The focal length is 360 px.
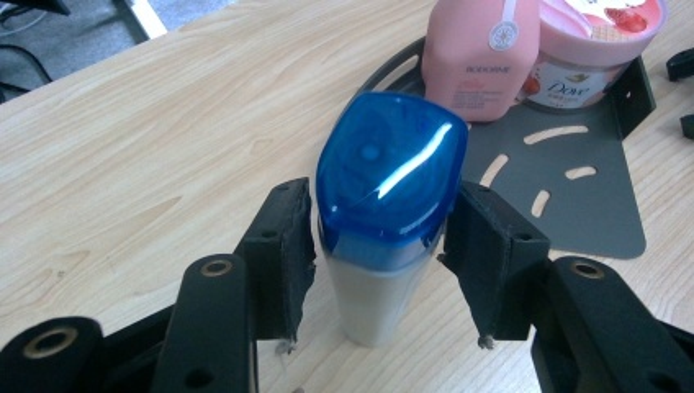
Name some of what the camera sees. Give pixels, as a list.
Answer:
- bottle [385, 213]

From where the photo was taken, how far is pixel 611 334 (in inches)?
2.15

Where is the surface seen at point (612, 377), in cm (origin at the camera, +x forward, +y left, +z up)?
(4.8, -3.7, -2.5)

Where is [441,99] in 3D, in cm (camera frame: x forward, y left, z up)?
(26.6, -7.0, 7.4)

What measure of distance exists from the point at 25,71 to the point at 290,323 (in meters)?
1.700

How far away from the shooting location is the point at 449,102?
0.267 meters

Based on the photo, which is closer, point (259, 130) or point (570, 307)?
point (570, 307)

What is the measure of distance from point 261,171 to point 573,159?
9.59 inches

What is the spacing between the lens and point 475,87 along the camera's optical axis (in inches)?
9.93

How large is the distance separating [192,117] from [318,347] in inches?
8.71

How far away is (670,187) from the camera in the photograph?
26.1cm

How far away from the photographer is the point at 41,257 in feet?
0.818

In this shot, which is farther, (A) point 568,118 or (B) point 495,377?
(A) point 568,118

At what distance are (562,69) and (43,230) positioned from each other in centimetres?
40.0

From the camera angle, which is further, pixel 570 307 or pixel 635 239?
pixel 635 239

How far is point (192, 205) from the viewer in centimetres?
26.7

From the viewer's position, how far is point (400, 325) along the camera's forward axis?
221 mm

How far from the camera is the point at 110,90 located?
329mm
